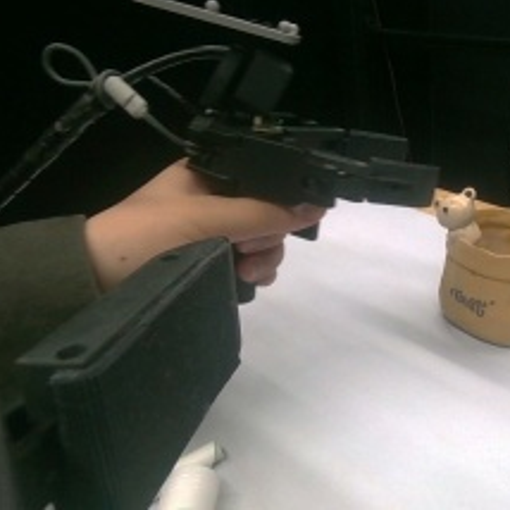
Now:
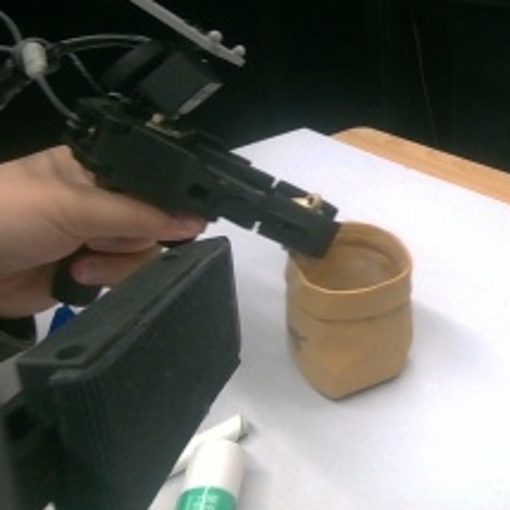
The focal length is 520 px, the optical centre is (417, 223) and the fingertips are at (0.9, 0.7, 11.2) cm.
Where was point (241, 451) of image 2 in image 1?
[216, 476]
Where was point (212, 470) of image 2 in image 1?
[184, 494]
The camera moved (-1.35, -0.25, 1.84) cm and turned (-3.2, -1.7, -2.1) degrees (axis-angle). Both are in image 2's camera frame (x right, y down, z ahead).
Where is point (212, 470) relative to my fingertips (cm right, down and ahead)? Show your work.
Same point in image 1: (184, 494)
Lens distortion: small
Corrected for the turn = (184, 494) rotated by (3.2, 1.7, 2.1) degrees = (199, 447)
Parallax in y = 447 - 470 = -23 px
Pixels from centre = 447 - 223 = 224 px
Depth = (focal length × move down - pixels from centre × move ahead) / parallax = (520 × (-0.25) - 224 × 1.84) / (-23) = (-130 - 412.16) / (-23) = -542.16 / (-23) = 23.6 cm
Right of the camera = (x - centre x) × depth / focal length = (212 - 417) × 23.6 / 520 = -9.3 cm
Down from the camera = (y - centre y) × depth / focal length = (470 - 223) × 23.6 / 520 = 11.2 cm
Offset = (right, down, depth) - fingertips = (-9.3, 11.2, 23.6) - (0.9, 0.7, 11.2) = (-10.2, 10.5, 12.4) cm
Between the fingers? no
